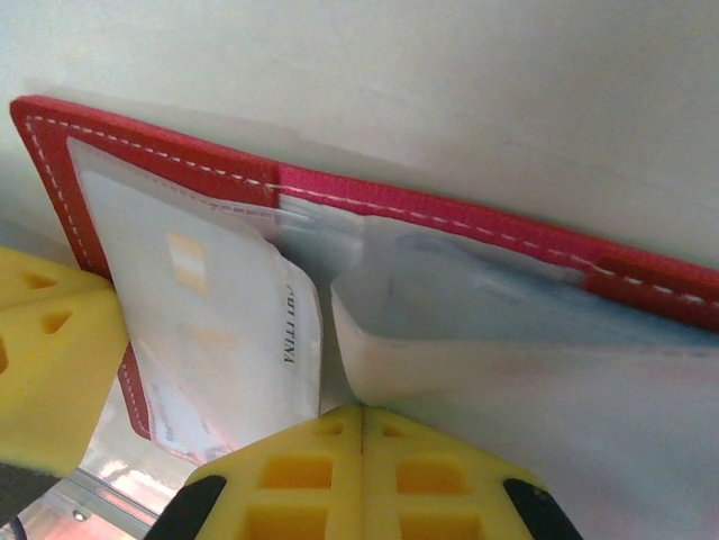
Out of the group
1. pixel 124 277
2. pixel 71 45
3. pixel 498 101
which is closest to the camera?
pixel 498 101

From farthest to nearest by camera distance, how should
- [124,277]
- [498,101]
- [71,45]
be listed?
[124,277], [71,45], [498,101]

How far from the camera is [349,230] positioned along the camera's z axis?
65 mm

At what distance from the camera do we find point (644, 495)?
7.0 cm

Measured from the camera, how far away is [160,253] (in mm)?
84

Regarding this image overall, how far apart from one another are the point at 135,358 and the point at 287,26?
0.095 metres

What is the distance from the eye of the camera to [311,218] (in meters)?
0.066

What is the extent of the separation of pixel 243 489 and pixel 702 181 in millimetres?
67

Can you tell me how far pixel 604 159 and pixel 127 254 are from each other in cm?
8.5

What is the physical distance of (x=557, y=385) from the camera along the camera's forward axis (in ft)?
0.211

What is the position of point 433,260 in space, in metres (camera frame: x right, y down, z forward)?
(0.011, -0.001, 0.062)

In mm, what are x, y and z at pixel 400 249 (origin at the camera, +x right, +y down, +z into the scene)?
(6, -3, 63)

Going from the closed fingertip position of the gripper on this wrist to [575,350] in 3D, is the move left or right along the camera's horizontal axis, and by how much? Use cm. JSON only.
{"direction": "right", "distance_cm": 2.8}

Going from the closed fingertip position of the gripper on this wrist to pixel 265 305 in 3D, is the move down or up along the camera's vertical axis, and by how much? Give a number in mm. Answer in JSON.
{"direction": "up", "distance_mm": 27}

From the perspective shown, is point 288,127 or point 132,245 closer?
point 288,127

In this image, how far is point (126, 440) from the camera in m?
0.176

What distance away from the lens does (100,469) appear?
0.731 ft

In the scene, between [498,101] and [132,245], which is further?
[132,245]

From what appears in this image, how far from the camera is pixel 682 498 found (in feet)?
0.220

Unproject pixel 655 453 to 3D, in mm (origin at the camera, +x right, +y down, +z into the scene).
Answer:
(44, 27, 64)

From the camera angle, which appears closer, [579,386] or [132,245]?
[579,386]

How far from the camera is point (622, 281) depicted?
5.4 cm

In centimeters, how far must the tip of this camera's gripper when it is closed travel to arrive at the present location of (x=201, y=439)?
5.7

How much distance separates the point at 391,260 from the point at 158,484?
185mm

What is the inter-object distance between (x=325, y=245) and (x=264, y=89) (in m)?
0.024

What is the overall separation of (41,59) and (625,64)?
0.288 ft

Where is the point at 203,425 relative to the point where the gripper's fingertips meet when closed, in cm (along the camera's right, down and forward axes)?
(-4.3, 0.8, 2.4)
